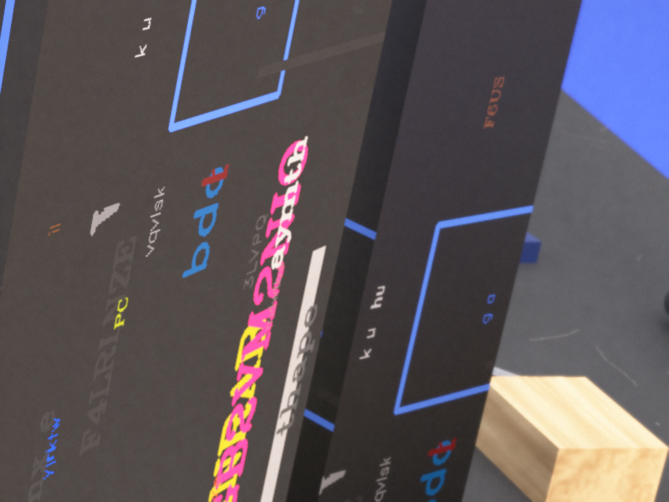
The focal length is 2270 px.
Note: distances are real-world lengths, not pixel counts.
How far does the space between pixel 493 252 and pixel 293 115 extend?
13.9cm

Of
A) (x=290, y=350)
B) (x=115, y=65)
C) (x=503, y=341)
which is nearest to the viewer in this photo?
(x=115, y=65)

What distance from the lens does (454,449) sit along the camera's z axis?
2.082 feet

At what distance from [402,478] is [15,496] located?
0.675ft

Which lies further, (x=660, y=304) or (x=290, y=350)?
(x=660, y=304)

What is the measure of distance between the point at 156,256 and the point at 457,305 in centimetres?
17.2

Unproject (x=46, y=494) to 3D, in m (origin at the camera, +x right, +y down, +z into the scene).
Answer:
(-0.056, 0.047, 0.442)

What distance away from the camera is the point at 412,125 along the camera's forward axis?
564 millimetres

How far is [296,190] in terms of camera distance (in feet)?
1.645

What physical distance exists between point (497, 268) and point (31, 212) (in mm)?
236

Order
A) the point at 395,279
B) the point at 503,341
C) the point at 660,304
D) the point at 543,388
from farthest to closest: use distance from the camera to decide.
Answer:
1. the point at 660,304
2. the point at 503,341
3. the point at 543,388
4. the point at 395,279

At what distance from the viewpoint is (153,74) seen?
42.6 cm

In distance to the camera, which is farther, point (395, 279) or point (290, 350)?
point (395, 279)

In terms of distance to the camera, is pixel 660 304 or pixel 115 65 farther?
pixel 660 304

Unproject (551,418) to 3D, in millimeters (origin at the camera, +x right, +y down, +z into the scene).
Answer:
(69, 53, 718)

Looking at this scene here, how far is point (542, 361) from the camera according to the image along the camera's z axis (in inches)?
32.58

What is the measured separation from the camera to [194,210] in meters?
0.459

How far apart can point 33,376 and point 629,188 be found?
675mm

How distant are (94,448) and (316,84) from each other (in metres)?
0.096

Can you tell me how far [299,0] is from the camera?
47.2 cm

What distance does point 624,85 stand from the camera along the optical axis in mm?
3997

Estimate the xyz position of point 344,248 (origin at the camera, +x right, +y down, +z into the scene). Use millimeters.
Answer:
(3, -1, 577)

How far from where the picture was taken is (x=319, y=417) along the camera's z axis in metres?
0.590
